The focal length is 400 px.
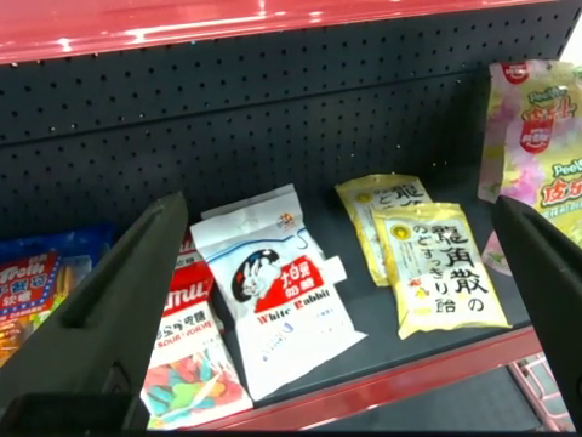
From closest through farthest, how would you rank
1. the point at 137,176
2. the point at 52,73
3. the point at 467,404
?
the point at 52,73 < the point at 137,176 < the point at 467,404

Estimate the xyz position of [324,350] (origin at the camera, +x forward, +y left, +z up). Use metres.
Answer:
(0.432, -0.038, -0.145)

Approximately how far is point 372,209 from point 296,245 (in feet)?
0.45

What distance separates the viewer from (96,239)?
52.5cm

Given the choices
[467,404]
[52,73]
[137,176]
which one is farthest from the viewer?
[467,404]

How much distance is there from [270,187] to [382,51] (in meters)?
0.23

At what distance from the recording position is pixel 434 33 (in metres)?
0.49

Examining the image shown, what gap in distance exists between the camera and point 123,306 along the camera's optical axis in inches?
3.46

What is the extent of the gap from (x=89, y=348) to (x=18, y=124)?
45.9 centimetres

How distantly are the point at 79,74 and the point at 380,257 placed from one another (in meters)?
0.40

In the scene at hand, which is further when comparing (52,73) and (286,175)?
(286,175)

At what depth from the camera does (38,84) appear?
41.9cm

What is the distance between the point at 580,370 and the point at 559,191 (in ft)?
1.40

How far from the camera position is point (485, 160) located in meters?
0.55

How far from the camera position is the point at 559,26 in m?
0.52

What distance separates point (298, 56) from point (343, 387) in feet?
1.24

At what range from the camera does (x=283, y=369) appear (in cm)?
42.1

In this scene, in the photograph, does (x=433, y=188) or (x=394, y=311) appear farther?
(x=433, y=188)

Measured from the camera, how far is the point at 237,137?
516 mm

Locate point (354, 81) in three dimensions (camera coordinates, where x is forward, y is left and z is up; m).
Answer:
(0.504, -0.083, 0.174)

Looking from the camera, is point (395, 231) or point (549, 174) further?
point (395, 231)

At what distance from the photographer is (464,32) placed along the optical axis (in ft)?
1.62

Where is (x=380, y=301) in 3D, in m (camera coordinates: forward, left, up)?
(0.481, -0.111, -0.103)
